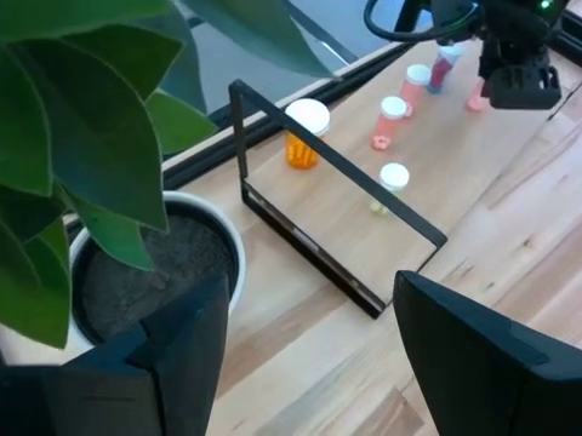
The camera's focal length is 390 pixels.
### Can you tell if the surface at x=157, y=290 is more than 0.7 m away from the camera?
No.

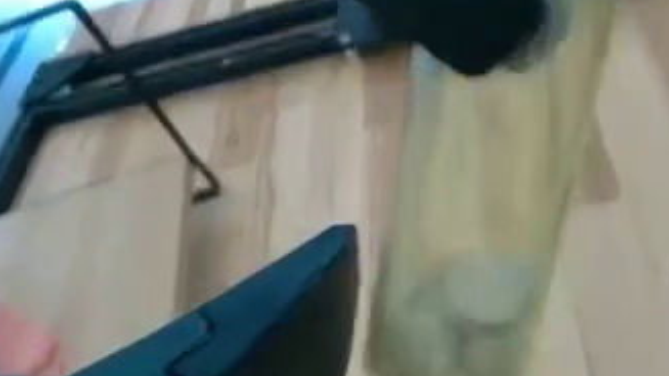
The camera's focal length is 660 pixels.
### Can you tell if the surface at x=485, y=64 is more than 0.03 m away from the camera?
Yes.

